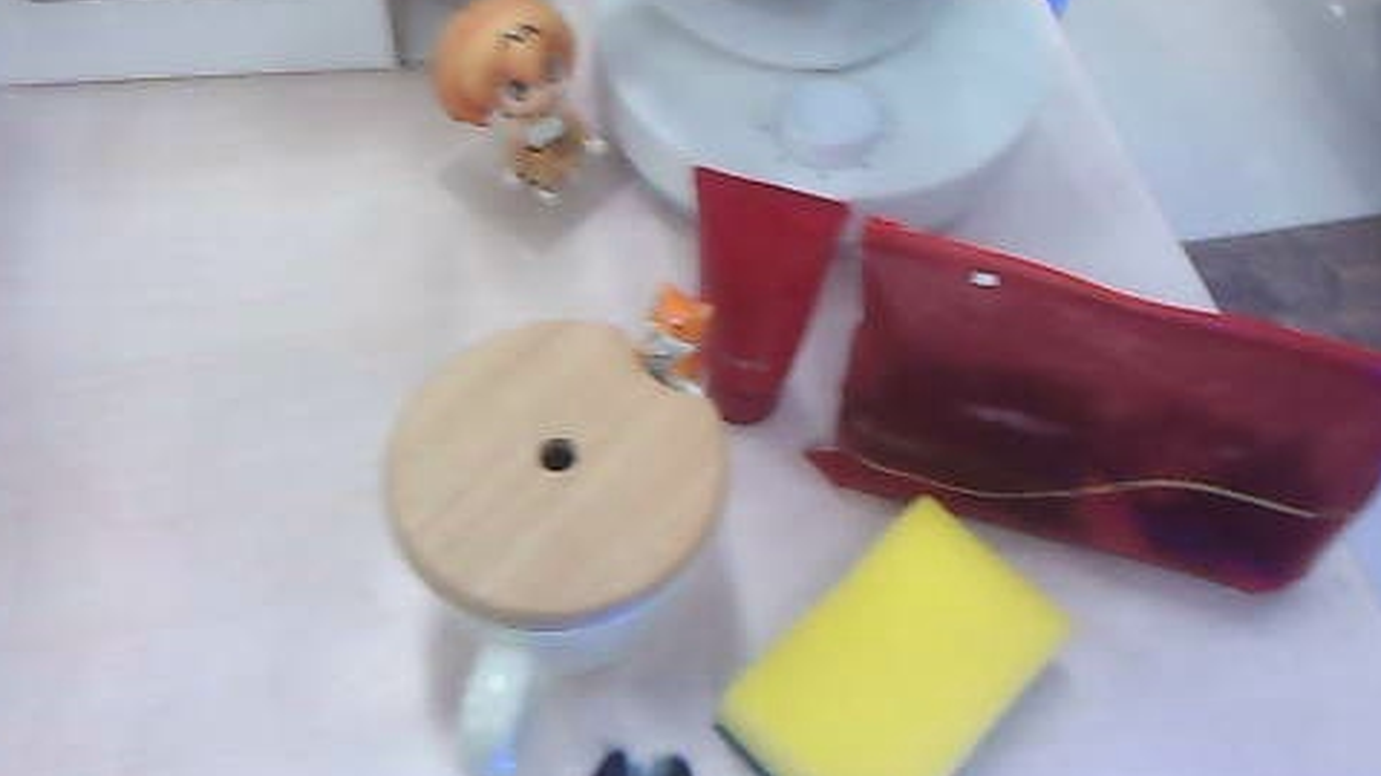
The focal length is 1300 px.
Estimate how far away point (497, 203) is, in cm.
56.8
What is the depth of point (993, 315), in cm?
45.1
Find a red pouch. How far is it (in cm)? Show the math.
Pixel: (1122, 442)
Edge pixels: (851, 351), (1379, 487)
Size in the image = sqrt((1379 - 851)**2 + (487 - 351)**2) = 545 px
True size ~ 18.6 cm
Depth = focal length * true size / size in the image = 1300 * 18.6 / 545 = 44.4 cm
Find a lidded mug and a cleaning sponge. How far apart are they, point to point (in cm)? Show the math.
Lidded mug: at (552, 480), depth ~ 39.7 cm
Cleaning sponge: at (892, 679), depth ~ 42.2 cm
Offset across the image ~ 12.6 cm
Depth offset = 42.2 - 39.7 = 2.5 cm
Distance = sqrt(offset across the image**2 + depth offset**2) = sqrt(12.6**2 + 2.5**2) = 12.8 cm
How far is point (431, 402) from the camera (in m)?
0.41
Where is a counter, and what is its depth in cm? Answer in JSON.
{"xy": [116, 413], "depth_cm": 48.7}
